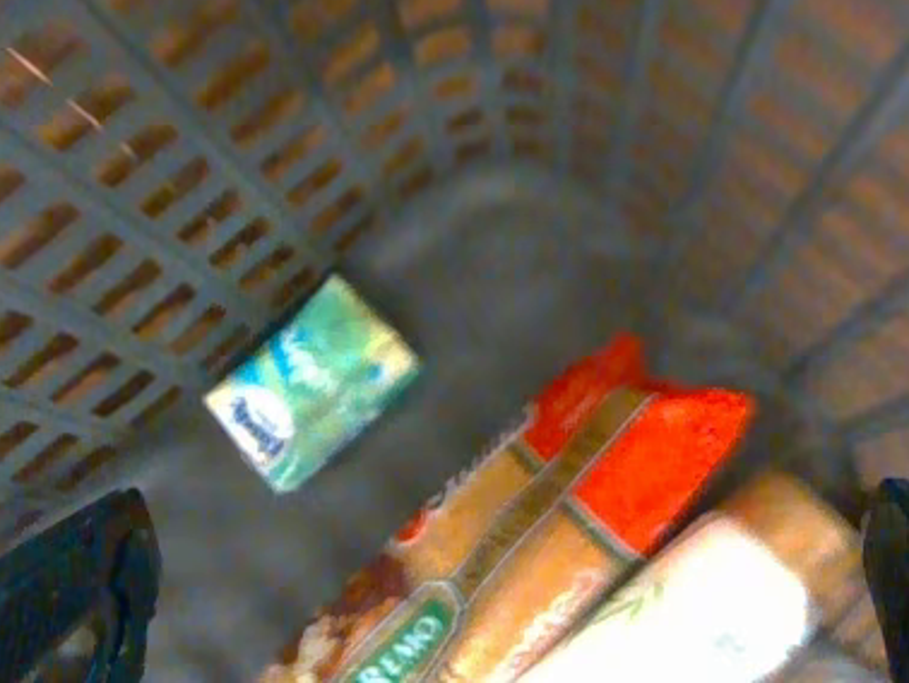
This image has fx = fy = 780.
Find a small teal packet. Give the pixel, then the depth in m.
column 313, row 383, 0.326 m
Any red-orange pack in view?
Yes
